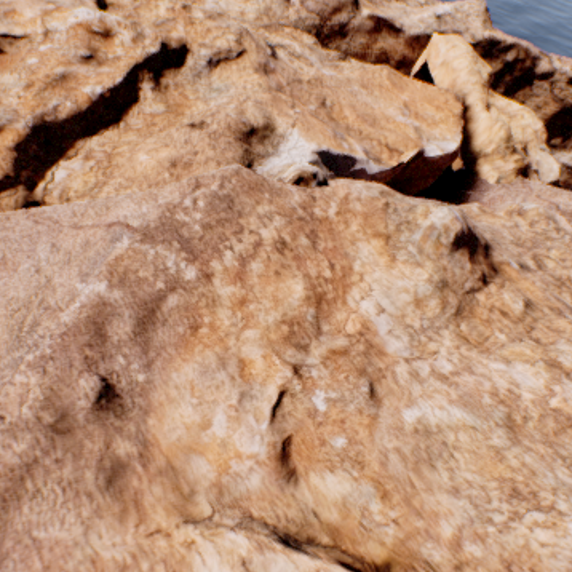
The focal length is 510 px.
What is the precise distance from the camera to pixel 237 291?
20.9 m

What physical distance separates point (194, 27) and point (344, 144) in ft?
48.9

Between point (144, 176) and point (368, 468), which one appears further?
point (144, 176)

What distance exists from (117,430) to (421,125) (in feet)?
117

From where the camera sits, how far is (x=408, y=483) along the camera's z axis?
17.4 metres

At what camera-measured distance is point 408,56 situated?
2258 inches

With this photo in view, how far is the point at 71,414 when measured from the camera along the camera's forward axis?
603 inches

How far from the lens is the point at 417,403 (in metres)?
20.3

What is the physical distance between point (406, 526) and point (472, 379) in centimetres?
792

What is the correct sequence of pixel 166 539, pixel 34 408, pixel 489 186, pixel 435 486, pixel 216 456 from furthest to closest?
1. pixel 489 186
2. pixel 435 486
3. pixel 216 456
4. pixel 34 408
5. pixel 166 539

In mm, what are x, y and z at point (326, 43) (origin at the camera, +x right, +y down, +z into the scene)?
(4201, -25117, 56403)

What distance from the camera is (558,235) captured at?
1376 inches

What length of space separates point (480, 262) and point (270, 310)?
12.8 meters

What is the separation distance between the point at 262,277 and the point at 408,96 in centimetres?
2979

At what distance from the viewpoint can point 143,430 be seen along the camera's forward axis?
15.9 m

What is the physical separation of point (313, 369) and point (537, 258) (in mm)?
19315

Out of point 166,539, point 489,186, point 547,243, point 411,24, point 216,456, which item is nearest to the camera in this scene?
point 166,539

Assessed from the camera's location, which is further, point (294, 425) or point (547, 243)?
point (547, 243)

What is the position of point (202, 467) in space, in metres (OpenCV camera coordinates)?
(-2.70, 5.85, 15.86)

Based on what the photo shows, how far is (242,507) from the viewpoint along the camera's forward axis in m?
15.3

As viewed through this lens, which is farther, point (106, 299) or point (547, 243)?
point (547, 243)

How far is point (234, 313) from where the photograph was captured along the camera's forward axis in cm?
2016

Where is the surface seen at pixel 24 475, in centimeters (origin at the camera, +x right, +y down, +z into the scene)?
(-720, 524, 1348)
